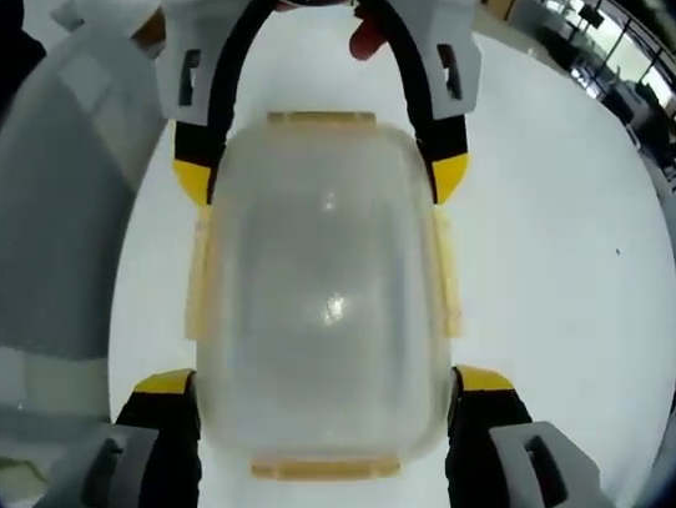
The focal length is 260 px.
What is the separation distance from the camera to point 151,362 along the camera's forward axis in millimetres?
150

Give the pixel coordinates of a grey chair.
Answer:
(30, 251)

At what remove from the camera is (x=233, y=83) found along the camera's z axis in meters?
0.09

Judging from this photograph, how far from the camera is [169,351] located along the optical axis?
0.15 meters

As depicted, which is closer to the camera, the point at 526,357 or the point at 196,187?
the point at 196,187

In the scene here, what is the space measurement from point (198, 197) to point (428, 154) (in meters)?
0.12

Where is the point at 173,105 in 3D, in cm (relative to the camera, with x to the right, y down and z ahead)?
(-6.6, -6.1, 8.0)

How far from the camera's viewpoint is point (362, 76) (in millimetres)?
255

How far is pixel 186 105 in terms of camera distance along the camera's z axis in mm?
83

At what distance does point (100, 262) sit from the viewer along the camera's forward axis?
0.566 feet

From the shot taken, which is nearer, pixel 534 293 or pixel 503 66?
pixel 534 293

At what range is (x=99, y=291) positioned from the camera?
0.551 feet

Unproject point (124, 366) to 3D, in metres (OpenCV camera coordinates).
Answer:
(-0.168, 0.093, 0.145)

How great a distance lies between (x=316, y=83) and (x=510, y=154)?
0.762 feet

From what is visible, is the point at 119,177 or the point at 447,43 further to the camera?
the point at 119,177

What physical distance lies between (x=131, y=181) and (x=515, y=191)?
1.322 feet

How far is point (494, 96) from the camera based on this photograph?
27.3 centimetres

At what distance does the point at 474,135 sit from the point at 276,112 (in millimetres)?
209
